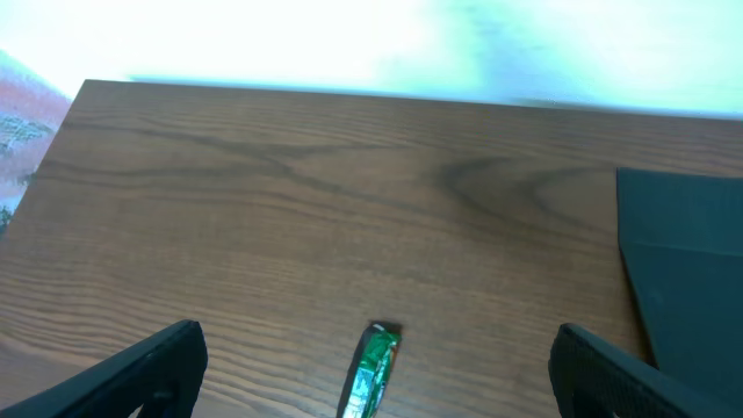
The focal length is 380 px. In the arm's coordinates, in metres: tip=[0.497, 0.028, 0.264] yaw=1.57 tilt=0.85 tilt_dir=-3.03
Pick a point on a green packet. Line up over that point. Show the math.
Green packet: at (369, 369)
Spot straight below the gripper: (409, 358)
Error right in the image ≈ -0.033 m
Error up in the image ≈ -0.010 m
Image right, in the arm's axes = (cos(yaw), sin(yaw)) = (cos(1.57), sin(1.57)) = (0.001, 1.000)
Image up, in the arm's axes = (-sin(yaw), cos(yaw)) = (-1.000, 0.001)
Move = error right × image right + error up × image up = -0.033 × (0.001, 1.000) + (-0.010) × (-1.000, 0.001) = (0.010, -0.033) m
New position = tip + move = (0.497, 0.028) + (0.010, -0.033) = (0.507, -0.005) m
Distance to move = √(0.010² + (-0.033)²) = 0.034 m
Lined up to begin with (within 0.02 m)? 0.034 ≥ 0.02, so no
